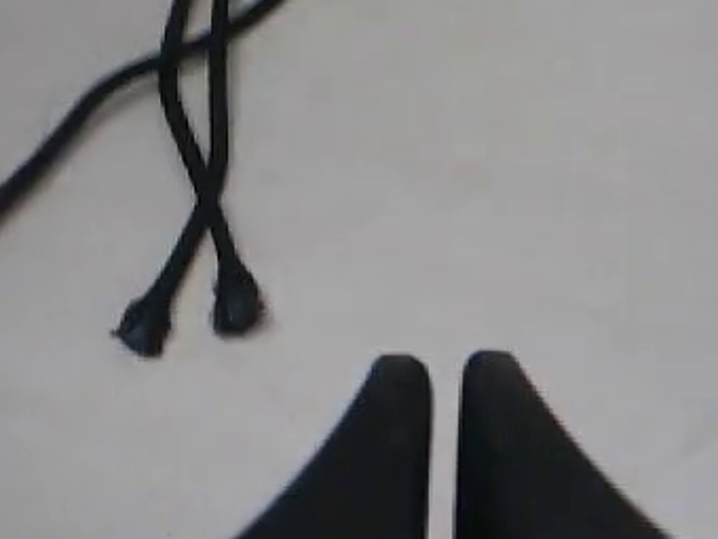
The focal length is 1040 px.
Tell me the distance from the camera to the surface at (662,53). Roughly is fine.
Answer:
around 386 mm
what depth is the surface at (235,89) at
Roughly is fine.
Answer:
around 411 mm
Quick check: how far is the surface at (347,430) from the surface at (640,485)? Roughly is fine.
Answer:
around 256 mm
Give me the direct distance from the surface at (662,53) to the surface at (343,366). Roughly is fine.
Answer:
around 168 mm
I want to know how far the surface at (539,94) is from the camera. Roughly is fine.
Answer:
around 389 mm
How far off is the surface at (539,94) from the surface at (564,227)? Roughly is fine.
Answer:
around 56 mm
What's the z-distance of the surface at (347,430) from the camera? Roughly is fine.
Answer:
around 97 mm
